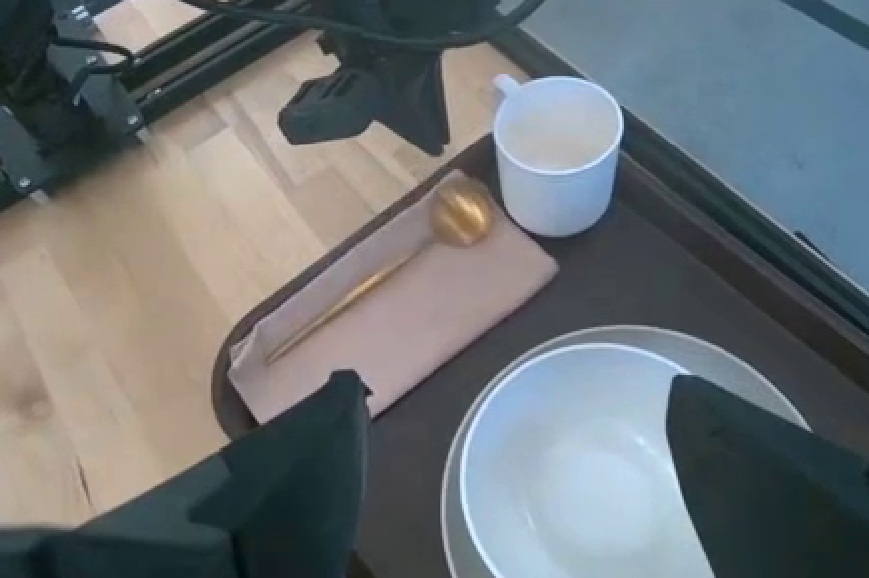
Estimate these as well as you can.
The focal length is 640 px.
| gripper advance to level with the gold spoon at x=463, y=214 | 0.397 m. |
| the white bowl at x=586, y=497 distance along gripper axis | 0.222 m. |
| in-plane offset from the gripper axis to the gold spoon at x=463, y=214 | 0.003 m left / 0.055 m down. |
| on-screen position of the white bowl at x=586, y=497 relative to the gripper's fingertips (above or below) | Below. |
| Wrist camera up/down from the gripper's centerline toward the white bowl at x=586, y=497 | Down. |
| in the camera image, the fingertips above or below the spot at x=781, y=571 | Above. |
